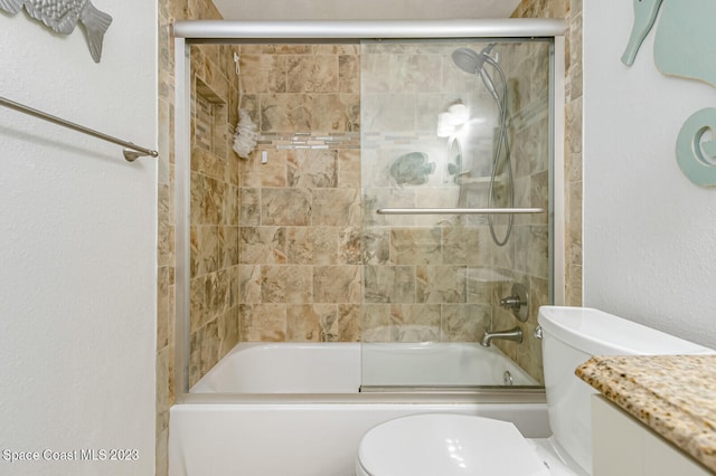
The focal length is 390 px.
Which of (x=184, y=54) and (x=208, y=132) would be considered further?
(x=208, y=132)

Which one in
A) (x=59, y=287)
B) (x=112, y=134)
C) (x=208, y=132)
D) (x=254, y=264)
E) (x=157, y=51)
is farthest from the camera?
(x=254, y=264)

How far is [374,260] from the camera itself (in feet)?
5.15

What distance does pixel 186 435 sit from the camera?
4.81ft

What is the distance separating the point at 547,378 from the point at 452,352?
461 millimetres

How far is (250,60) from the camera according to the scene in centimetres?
243

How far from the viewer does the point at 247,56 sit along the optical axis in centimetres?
243

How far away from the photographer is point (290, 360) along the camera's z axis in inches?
91.9

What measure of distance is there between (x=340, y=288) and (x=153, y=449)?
4.34ft

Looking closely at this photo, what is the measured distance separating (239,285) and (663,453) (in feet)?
7.58

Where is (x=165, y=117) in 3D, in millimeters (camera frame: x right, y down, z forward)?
(-720, -449, 1443)

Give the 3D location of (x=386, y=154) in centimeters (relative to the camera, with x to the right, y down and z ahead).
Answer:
(11, -33, 155)

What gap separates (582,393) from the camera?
994 millimetres

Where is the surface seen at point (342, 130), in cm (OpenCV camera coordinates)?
(-10, -68, 244)

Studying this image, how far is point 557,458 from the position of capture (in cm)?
109

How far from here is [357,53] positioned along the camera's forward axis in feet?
8.02

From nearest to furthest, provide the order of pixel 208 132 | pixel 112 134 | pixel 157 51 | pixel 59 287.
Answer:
pixel 59 287
pixel 112 134
pixel 157 51
pixel 208 132

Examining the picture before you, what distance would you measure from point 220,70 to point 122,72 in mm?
962

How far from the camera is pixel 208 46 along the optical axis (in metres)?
1.84

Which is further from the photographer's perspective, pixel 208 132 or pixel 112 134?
pixel 208 132

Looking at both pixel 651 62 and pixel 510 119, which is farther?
pixel 510 119

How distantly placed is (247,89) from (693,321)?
2.41m

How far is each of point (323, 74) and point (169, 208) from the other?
141cm
